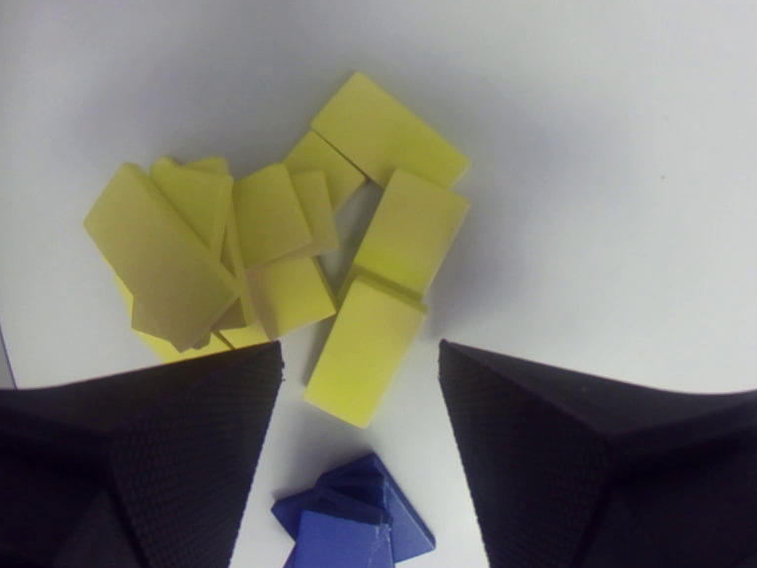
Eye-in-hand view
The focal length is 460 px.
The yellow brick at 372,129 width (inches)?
about 0.8 in
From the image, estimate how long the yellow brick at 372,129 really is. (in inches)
about 1.5 in
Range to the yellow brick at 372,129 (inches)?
about 4.8 in
